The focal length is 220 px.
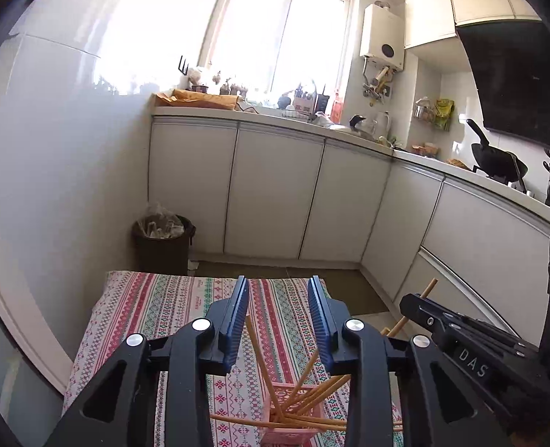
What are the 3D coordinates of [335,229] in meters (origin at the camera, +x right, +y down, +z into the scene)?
(0.323, 0.032, 1.175)

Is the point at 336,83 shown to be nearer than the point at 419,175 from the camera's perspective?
No

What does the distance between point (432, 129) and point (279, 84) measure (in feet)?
3.819

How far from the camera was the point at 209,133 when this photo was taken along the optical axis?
0.889m

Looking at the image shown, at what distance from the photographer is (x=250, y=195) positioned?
1.031 metres

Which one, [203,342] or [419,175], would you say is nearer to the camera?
[203,342]

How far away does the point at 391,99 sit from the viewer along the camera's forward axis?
1.370 metres

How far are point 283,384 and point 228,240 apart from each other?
90.5cm

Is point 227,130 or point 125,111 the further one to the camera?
point 227,130

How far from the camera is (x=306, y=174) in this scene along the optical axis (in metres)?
1.030

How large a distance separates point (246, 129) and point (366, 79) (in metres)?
1.111

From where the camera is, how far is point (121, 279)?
18.39 inches

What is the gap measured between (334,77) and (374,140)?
0.744 m

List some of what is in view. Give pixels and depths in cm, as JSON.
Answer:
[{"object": "white cabinets", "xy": [272, 194], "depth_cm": 104.2}]

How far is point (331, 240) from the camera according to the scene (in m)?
1.203

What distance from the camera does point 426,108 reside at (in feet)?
3.541

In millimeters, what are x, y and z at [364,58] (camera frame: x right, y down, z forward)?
(654, -1237, 1242)

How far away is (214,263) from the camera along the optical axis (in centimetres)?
115.6
